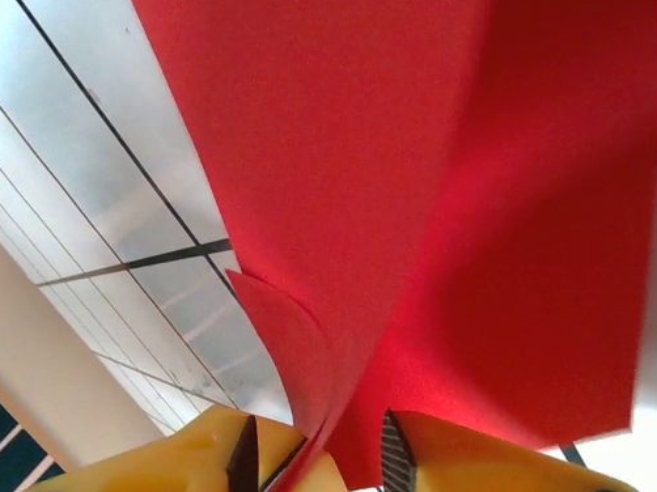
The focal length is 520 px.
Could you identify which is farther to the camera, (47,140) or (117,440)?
(117,440)

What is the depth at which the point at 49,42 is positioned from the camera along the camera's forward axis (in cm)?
14.6

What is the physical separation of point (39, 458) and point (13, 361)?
4.84 inches

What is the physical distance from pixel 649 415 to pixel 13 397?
0.68 metres

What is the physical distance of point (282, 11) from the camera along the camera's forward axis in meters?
0.08

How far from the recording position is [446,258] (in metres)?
0.09

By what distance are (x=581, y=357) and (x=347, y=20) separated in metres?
0.06

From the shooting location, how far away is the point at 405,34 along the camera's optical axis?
6.7 centimetres

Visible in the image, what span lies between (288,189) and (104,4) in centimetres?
6.0

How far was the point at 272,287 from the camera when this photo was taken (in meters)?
0.14

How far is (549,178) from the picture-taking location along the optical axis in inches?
2.61

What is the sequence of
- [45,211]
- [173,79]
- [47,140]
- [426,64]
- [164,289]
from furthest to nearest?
[45,211] > [164,289] > [47,140] > [173,79] > [426,64]

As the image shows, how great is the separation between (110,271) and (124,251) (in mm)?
53

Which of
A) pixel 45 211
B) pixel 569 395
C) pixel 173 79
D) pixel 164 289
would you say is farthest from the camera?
pixel 45 211

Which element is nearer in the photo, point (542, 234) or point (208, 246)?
point (542, 234)

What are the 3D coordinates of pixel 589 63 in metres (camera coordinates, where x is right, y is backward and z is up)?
(0.028, -0.056, 0.019)

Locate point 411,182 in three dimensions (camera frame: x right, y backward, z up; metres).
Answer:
(0.013, -0.082, 0.010)

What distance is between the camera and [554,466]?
0.226 ft

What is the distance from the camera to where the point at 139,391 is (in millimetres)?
542

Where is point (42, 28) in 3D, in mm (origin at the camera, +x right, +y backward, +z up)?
(-81, -143, 62)

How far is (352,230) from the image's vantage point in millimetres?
101

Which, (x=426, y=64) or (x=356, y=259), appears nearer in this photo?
(x=426, y=64)

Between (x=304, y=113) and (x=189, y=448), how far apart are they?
0.06 metres
